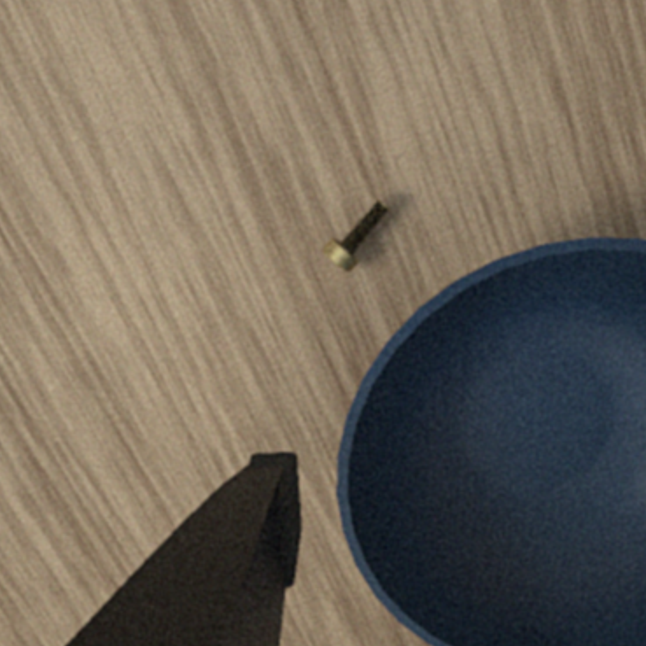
camera depth of the spot at pixel x=2, y=308: 199 mm
the spot at pixel x=494, y=365 z-depth: 188 mm
the bowl at x=562, y=450 distance from lens: 193 mm
the bolt at x=354, y=238 camera depth: 177 mm
distance from the spot at pixel x=380, y=503 to the bolt at x=354, y=238: 82 mm
